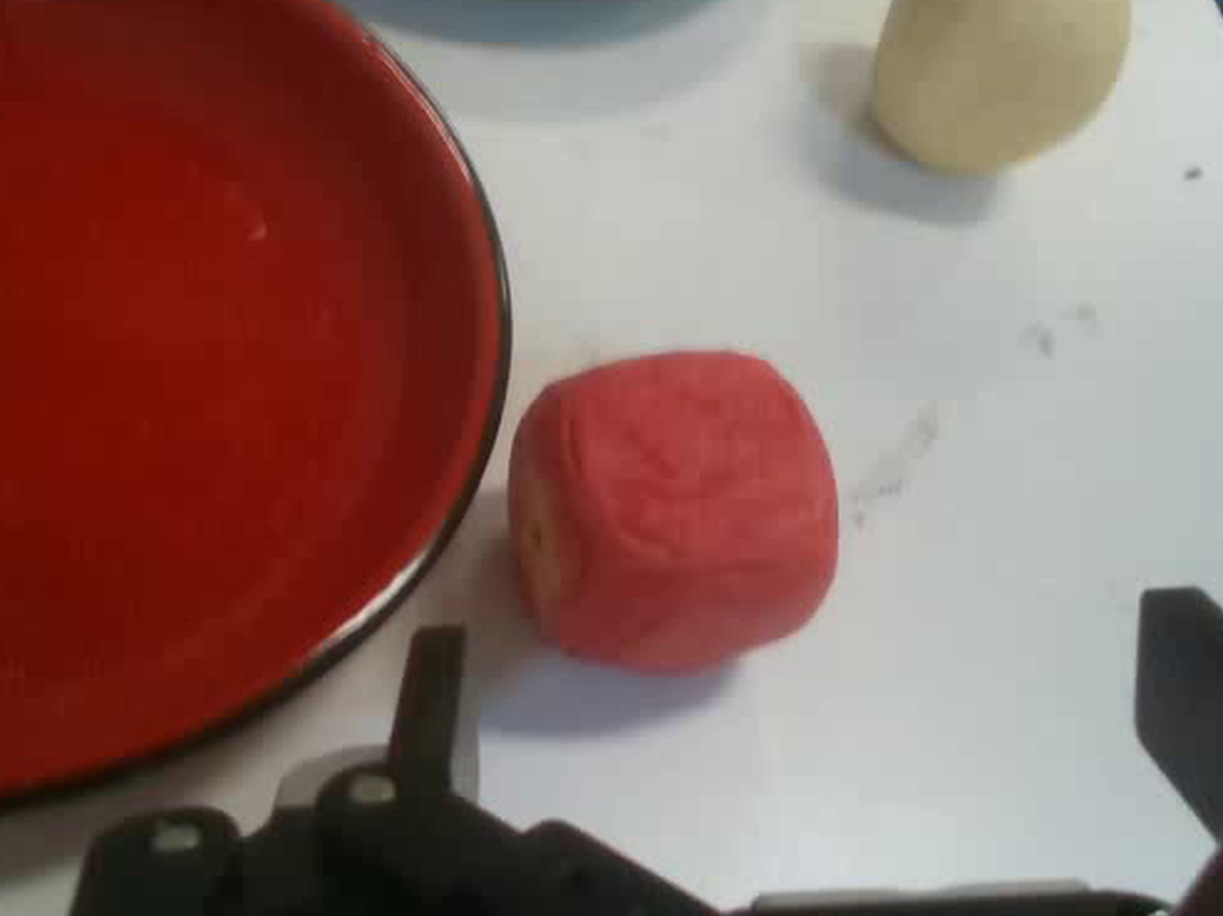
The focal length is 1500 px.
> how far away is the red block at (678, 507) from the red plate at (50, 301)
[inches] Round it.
6 inches
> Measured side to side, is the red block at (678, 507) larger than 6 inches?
No
